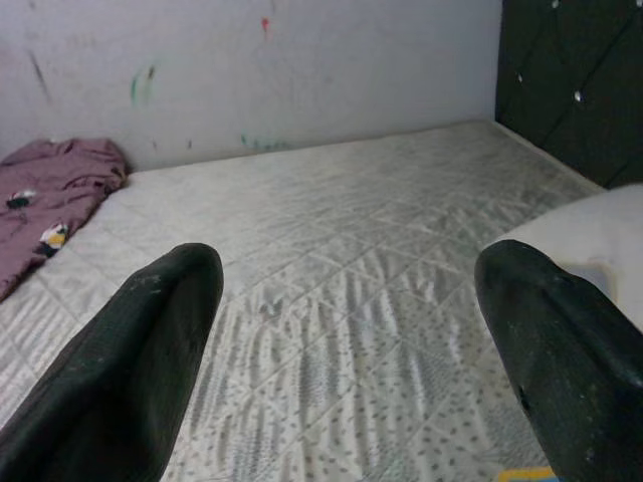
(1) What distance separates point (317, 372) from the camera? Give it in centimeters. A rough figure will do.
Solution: 55cm
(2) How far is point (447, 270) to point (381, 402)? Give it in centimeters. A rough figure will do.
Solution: 29cm
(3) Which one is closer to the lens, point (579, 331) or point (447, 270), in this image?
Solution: point (579, 331)
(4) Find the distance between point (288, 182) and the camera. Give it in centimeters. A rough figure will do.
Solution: 111cm
